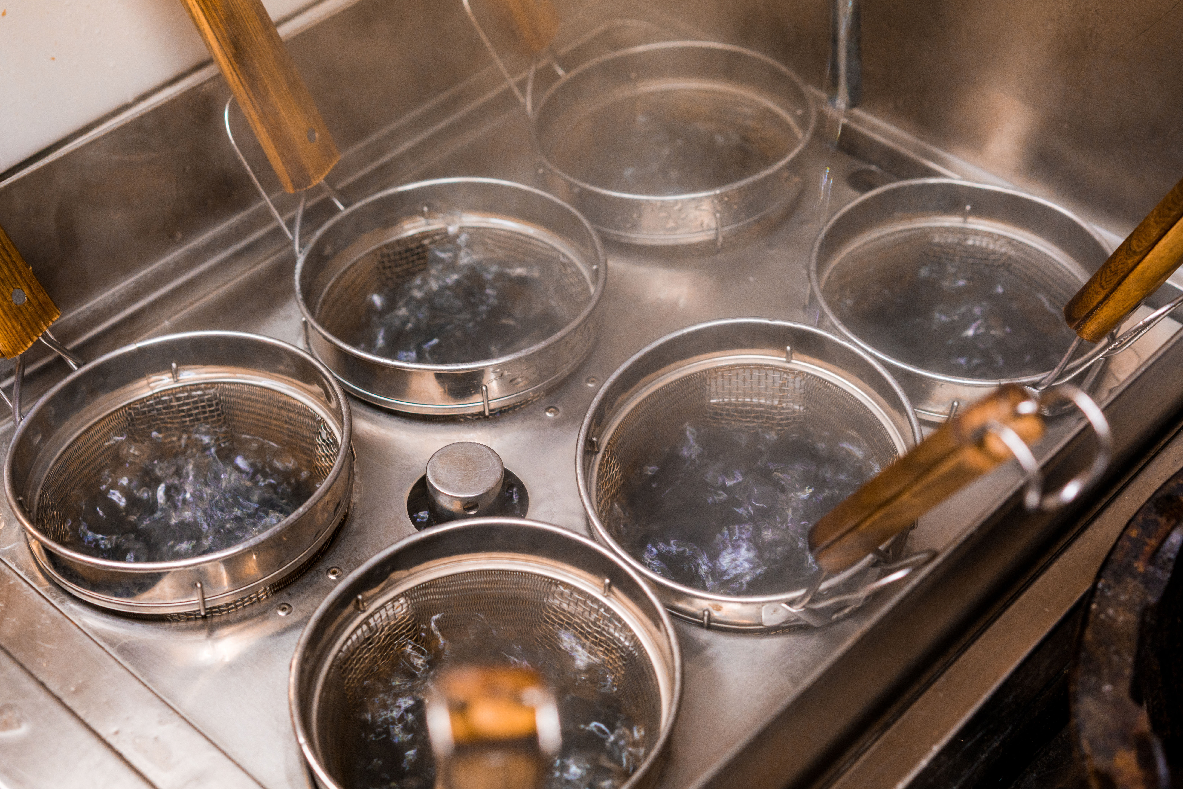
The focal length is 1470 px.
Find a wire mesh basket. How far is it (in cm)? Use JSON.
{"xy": [737, 406], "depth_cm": 64.8}
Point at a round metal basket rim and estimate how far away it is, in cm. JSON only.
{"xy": [667, 581], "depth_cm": 55.2}
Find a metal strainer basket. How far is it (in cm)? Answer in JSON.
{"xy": [673, 142], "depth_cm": 77.6}
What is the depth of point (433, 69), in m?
0.747
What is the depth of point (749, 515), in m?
0.614
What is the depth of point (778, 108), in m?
0.761
